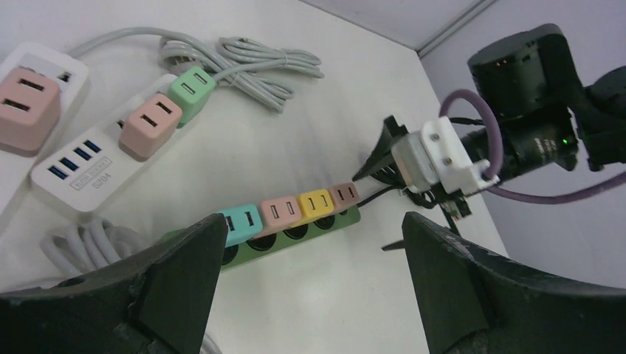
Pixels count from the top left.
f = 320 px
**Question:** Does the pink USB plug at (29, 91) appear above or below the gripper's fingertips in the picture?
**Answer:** above

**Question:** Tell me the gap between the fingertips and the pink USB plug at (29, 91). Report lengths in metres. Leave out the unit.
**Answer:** 0.204

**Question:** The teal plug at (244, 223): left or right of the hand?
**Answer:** left

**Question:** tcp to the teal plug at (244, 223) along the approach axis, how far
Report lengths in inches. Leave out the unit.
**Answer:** 2.2

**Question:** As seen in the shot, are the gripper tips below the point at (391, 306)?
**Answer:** no

